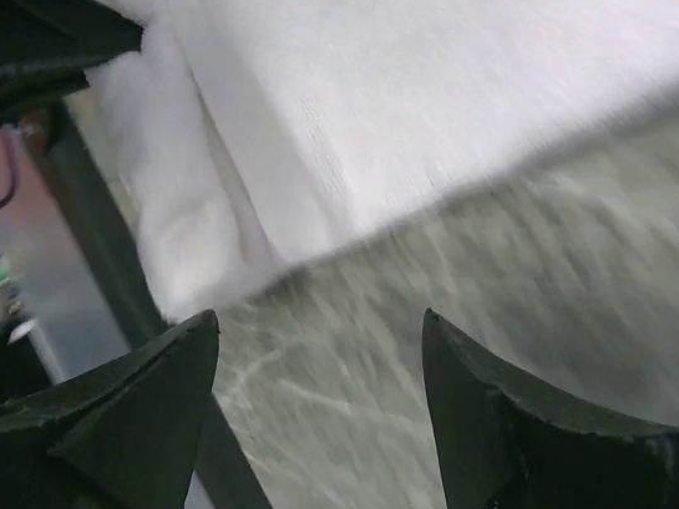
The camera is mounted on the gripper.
pixel <131, 301> camera depth = 42.1 cm
camera depth of pixel <280, 15> = 19.8 cm
pixel <565, 361> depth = 16.6 cm
sensor-to-pixel <94, 101> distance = 35.3 cm
pixel <329, 142> depth estimate = 20.1 cm
pixel <623, 92> z distance from camera = 13.0 cm
pixel <14, 112> z-depth = 22.1 cm
